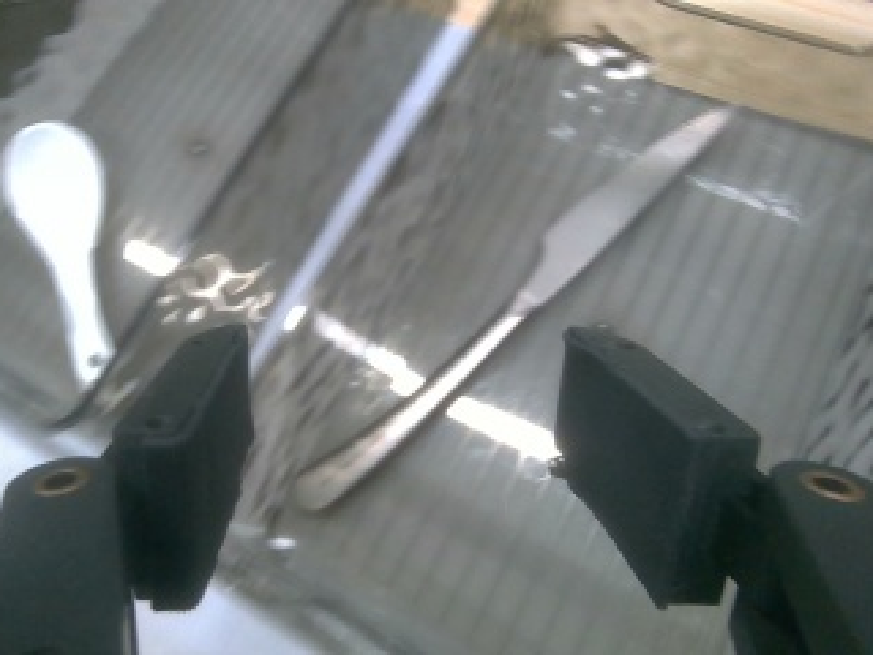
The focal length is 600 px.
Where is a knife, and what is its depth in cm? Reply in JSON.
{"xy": [587, 227], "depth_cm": 23.3}
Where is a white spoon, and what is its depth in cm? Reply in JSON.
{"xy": [53, 170], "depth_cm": 26.4}
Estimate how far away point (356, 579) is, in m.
0.21
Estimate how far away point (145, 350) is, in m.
0.17
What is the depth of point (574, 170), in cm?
24.9
